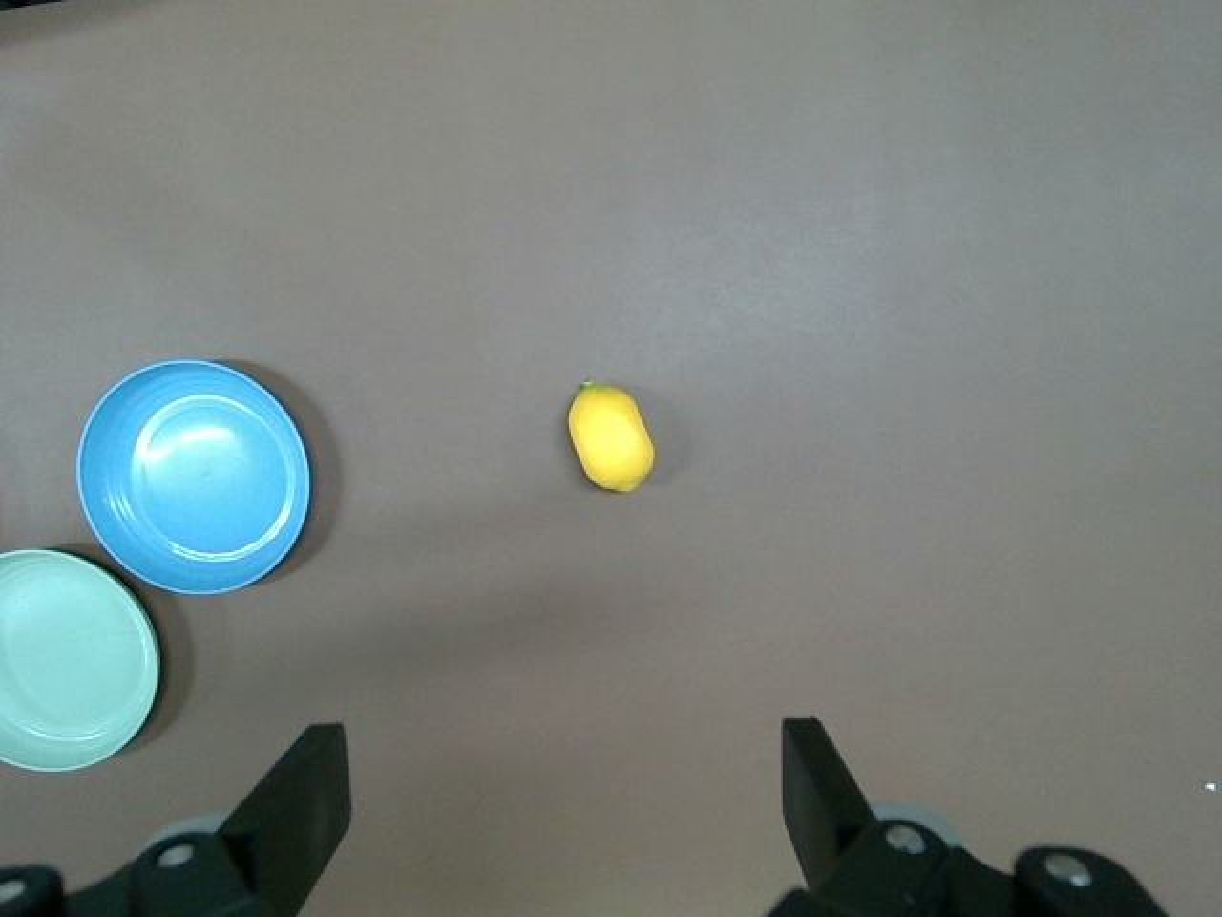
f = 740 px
<question>How wide is the yellow lemon at (611, 436) where the fingers would close on it (cm)? Format: JSON</question>
<answer>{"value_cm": 5.7}</answer>
<question>From the camera's point of view, which is nearer: the empty green plate at (69, 658) or the yellow lemon at (611, 436)? Format: JSON</question>
<answer>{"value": "yellow lemon"}</answer>
<question>From where this photo was taken, how far away is the empty blue plate at (195, 476) (cm)? Format: JSON</question>
<answer>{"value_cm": 62.5}</answer>
<question>How long is the yellow lemon at (611, 436) at its longest point (cm)? Format: JSON</question>
<answer>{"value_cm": 9.0}</answer>
